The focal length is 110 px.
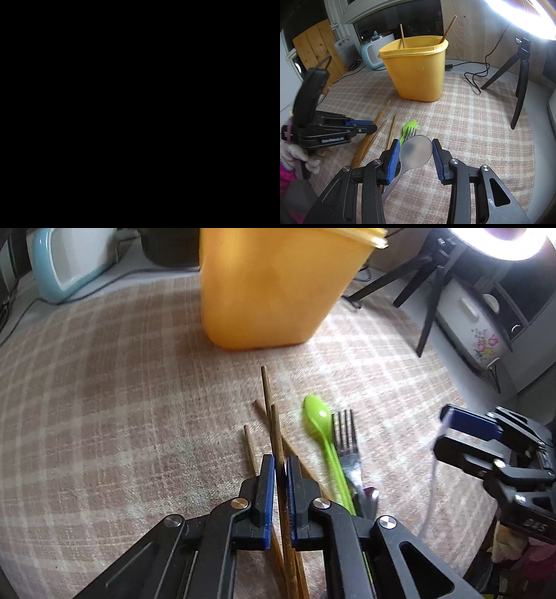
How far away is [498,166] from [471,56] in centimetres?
41.5

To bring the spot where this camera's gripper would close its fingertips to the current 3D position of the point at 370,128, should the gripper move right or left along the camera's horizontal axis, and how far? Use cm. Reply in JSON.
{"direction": "left", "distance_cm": 8.5}

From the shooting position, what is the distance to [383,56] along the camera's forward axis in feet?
0.576

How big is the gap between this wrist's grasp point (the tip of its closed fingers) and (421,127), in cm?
9.5

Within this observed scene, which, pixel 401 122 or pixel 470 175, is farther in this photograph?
pixel 401 122

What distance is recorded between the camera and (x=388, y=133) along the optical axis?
0.228 m

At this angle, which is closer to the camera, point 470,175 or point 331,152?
point 470,175

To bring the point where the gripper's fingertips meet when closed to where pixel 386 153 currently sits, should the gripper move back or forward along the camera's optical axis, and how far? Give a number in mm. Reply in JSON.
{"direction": "back", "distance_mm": 37}

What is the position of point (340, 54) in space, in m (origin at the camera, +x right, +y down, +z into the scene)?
(-0.486, -0.391, 0.474)

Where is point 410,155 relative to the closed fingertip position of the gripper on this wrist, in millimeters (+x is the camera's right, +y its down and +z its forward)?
(-8, 16, 1)

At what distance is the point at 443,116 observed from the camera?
23.1cm

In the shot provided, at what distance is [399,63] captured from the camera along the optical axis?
0.604ft

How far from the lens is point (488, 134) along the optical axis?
0.183 metres

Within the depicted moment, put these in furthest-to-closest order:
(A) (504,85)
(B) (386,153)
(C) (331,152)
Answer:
(A) (504,85) → (C) (331,152) → (B) (386,153)

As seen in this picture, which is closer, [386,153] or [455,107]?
[386,153]

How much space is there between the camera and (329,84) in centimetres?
46.3

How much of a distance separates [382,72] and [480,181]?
46.0 cm

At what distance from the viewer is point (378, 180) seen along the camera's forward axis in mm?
63

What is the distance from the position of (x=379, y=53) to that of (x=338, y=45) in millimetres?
583

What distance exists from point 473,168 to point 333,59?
76.8cm

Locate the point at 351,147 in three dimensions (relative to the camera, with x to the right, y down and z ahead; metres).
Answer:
(-0.159, 0.081, 0.219)

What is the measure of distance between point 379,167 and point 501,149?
221mm

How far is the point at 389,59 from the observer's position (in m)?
0.181

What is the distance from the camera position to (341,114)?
0.181 meters

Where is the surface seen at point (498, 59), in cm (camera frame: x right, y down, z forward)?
(34.8, -23.5, 30.4)

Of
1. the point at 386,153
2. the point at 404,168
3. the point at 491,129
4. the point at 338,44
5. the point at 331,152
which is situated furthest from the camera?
the point at 338,44

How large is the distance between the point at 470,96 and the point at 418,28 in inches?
18.34
